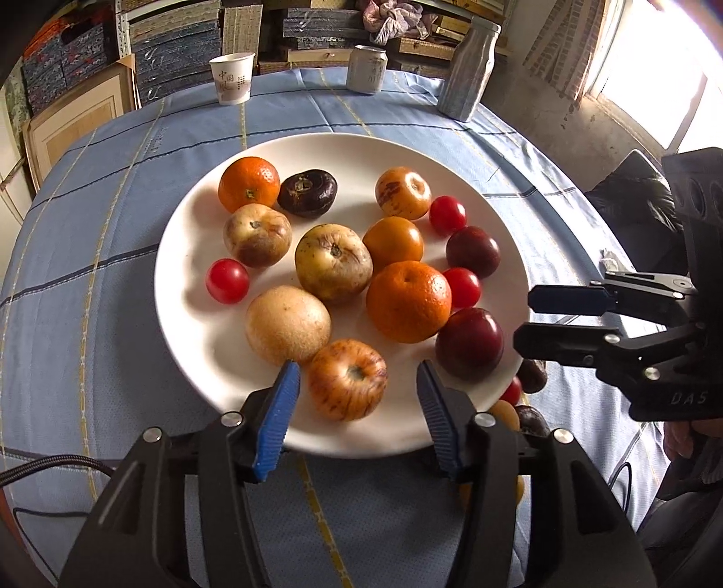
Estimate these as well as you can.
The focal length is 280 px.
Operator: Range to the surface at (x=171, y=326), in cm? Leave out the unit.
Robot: 12.3
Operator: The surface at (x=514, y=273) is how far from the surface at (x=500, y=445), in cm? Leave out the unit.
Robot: 15.8
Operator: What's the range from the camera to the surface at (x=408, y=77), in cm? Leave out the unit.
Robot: 46.9
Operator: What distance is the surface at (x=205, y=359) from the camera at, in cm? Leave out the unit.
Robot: 12.8
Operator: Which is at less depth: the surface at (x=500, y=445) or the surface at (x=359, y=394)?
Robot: surface at (x=500, y=445)
